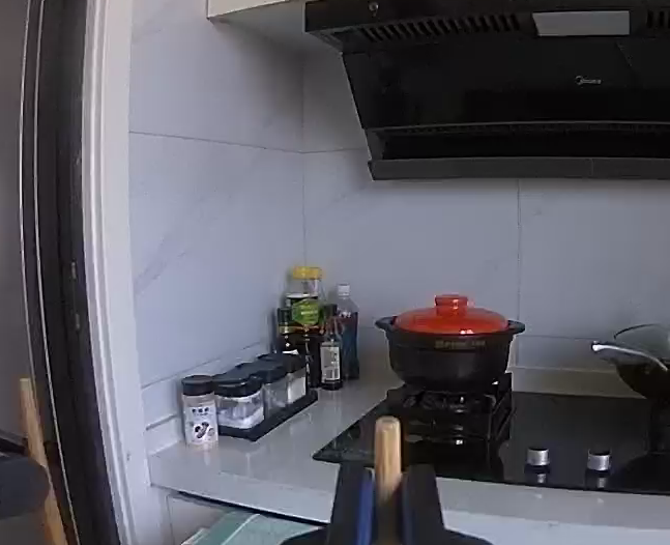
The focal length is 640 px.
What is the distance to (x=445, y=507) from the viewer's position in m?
0.773

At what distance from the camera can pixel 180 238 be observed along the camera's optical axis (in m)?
1.057

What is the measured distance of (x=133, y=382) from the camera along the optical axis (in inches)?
37.10

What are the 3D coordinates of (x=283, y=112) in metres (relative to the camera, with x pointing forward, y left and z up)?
(1.360, 0.116, 0.350)

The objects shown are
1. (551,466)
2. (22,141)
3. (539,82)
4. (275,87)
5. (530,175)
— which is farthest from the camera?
(275,87)

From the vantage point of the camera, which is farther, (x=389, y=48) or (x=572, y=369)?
(x=572, y=369)

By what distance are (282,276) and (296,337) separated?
0.472 ft

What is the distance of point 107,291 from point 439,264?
0.723m

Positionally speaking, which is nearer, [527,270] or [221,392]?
[221,392]

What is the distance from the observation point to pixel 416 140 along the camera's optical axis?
4.088 ft

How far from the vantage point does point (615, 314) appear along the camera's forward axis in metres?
1.203

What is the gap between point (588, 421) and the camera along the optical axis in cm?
103.6

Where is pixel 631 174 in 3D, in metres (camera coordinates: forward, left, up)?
(1.092, -0.551, 0.190)

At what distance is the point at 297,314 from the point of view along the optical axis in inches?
51.87

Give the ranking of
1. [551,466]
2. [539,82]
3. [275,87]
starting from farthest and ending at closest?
[275,87] > [539,82] > [551,466]

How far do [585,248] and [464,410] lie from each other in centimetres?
45.2

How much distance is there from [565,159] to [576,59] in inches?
7.90

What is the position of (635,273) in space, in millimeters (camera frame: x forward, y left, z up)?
(1180, -602, 5)

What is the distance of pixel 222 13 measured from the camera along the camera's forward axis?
1081 mm

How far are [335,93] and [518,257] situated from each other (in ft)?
1.821

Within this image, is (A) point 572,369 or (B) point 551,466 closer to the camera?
(B) point 551,466

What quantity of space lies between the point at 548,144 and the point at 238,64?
0.615m

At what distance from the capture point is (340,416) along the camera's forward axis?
1.160 meters
